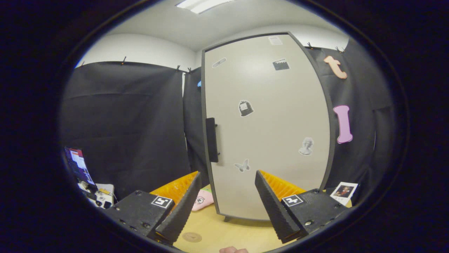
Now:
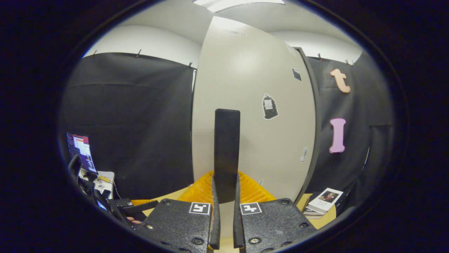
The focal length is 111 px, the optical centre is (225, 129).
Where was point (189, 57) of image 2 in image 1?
[177, 60]
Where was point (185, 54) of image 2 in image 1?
[171, 57]
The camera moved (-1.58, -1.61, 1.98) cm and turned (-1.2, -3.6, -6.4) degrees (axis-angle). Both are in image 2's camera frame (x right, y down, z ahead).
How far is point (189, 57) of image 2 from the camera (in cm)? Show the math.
In image 1: (177, 60)
Lens distortion: too large to triangulate
Estimated depth ≈ 131.1 cm
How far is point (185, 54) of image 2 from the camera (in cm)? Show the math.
In image 1: (171, 57)
Lens distortion: too large to triangulate
Estimated depth ≈ 129.6 cm
